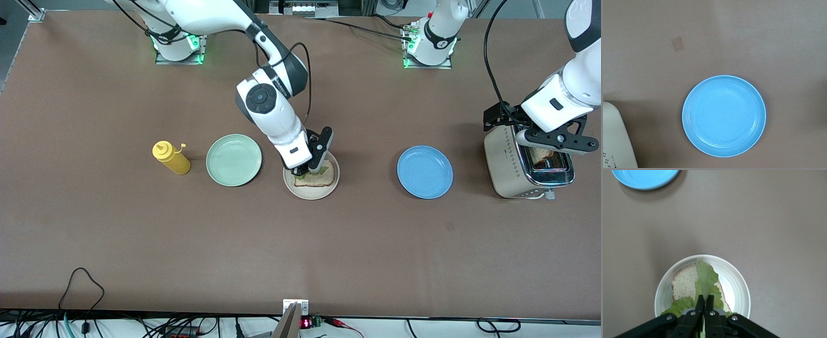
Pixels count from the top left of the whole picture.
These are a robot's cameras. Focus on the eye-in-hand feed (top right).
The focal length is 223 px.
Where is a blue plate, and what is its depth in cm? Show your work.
Location: (723, 116)
Edge pixels: (681, 116), (766, 116)
Span in the image = 766 − 681 = 85 px
Physical span ≈ 20.2 cm
Depth = focal length × physical span / span in the image = 223 × 20.2 / 85 = 53.0 cm
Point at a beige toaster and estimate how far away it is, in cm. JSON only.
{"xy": [607, 142], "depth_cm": 43.5}
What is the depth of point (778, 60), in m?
0.52
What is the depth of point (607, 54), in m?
0.52
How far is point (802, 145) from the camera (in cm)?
56.3
